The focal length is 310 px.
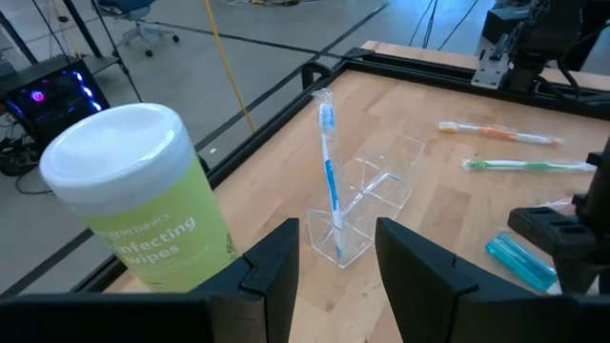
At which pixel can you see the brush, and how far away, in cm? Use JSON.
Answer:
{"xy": [329, 162], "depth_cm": 35.5}

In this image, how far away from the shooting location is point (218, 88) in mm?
2514

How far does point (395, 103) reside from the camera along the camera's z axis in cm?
62.3

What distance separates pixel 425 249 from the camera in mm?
79

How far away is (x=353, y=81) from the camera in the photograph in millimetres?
701

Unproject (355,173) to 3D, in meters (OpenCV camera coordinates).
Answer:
(0.075, -0.001, 0.488)

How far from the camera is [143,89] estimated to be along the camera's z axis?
8.527 ft

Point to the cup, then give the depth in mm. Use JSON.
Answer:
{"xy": [372, 201], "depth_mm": 444}

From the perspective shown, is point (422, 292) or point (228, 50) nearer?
point (422, 292)

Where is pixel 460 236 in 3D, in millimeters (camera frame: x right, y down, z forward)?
(195, 79, 391)

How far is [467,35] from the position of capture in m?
2.824

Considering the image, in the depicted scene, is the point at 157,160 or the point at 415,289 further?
the point at 157,160

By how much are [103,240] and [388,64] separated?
0.679 metres

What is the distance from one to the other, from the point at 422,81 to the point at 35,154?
244.1cm

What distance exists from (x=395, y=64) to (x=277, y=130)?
0.349 meters

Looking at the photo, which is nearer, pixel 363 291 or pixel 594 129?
pixel 363 291

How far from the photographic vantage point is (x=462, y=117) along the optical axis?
57.1cm

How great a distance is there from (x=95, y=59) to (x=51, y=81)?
1055 millimetres

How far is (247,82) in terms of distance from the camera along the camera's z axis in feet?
8.336
